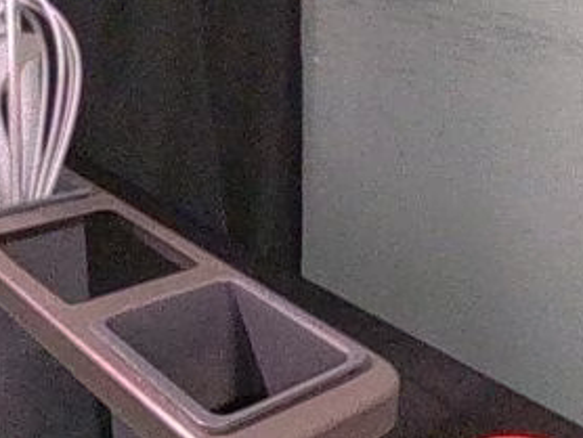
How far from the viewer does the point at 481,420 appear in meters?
0.459

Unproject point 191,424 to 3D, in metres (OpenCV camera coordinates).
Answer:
(-0.023, 0.049, 0.201)

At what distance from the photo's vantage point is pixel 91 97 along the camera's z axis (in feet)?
3.166

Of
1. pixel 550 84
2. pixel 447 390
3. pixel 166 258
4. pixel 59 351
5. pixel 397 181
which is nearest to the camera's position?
pixel 59 351

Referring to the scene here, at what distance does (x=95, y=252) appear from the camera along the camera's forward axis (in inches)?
12.13

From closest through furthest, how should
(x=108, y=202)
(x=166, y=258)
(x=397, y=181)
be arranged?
(x=166, y=258), (x=108, y=202), (x=397, y=181)

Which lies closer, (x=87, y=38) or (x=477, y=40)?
(x=477, y=40)

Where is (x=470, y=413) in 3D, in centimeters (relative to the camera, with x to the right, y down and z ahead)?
(10.2, 11.1, 46.3)

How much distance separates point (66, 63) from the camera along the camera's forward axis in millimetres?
306

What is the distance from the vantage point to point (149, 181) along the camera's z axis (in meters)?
1.038

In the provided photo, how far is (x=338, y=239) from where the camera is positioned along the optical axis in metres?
1.046

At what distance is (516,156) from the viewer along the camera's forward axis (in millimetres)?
801

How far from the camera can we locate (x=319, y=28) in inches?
38.20

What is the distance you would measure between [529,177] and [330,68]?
0.965ft

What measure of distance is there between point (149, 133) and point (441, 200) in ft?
1.188

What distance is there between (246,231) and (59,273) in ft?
2.551

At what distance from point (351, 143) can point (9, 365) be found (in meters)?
0.686

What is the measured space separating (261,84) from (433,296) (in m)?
0.322

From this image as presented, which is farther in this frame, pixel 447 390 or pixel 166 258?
pixel 447 390

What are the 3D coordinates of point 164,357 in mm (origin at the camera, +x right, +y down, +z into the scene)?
(-38, 42, 258)

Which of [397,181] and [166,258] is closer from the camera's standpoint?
[166,258]

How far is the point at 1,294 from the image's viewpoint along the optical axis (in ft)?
0.888

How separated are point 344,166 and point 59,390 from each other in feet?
2.235
